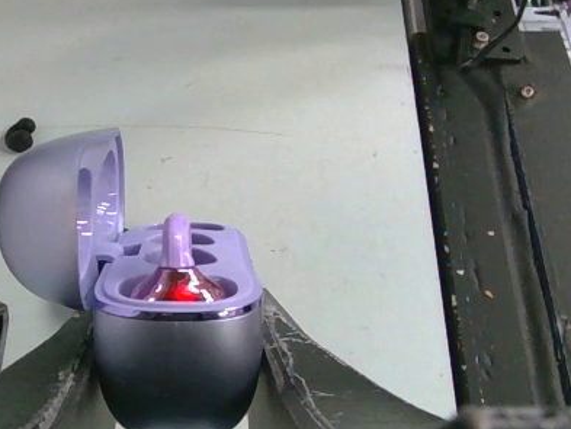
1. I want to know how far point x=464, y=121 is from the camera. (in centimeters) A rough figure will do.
approximately 48 cm
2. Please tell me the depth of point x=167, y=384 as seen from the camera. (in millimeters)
approximately 86 mm
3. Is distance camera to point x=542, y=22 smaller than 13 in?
no
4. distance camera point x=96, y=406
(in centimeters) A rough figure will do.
approximately 8 cm
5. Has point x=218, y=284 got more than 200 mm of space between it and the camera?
no
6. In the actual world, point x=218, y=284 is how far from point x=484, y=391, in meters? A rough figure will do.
approximately 0.32 m
